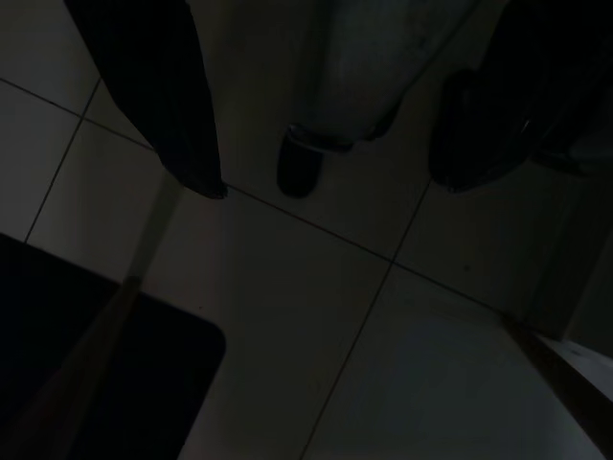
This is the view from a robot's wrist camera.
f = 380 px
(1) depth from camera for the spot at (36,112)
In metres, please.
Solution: The camera is 0.640m from the spot at (36,112).
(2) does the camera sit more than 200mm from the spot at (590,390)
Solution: yep
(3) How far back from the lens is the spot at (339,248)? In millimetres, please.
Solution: That's 673mm.
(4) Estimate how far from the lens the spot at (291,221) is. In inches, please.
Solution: 26.2in from the camera.
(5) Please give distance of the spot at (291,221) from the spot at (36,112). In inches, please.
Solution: approx 18.4in
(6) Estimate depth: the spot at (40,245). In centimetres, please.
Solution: Somewhere near 65.1cm.
